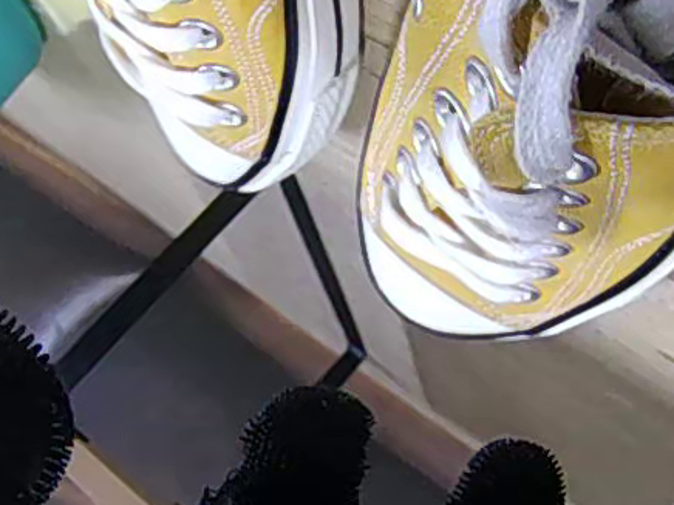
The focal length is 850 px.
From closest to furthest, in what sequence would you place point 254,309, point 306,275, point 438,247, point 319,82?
point 438,247, point 319,82, point 306,275, point 254,309

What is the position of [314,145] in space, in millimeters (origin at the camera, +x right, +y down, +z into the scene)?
(-7, -34, 290)

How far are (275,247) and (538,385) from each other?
0.193m

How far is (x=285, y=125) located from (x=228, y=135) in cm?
1.8

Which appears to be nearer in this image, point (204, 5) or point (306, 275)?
point (204, 5)

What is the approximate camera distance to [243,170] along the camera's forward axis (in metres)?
0.292

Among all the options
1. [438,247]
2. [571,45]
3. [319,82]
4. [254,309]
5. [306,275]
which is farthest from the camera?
[254,309]

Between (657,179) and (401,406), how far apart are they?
0.435m

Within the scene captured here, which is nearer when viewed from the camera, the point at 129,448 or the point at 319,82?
the point at 319,82

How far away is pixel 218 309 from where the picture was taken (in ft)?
2.053

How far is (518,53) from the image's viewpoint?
0.129m

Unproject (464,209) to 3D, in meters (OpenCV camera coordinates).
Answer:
(0.028, -0.009, 0.186)

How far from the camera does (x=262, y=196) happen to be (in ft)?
1.477

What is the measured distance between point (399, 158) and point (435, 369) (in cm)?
26.9

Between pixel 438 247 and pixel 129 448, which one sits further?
pixel 129 448

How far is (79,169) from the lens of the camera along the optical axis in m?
0.681

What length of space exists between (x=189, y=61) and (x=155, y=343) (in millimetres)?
409

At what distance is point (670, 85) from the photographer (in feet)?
0.379

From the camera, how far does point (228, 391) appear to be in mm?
589

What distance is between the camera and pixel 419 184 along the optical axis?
0.199m

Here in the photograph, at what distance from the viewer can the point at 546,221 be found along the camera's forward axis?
0.531 ft

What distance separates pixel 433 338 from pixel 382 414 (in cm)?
14.3

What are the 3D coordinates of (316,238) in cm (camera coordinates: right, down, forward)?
(-1.1, -0.6, 44.4)
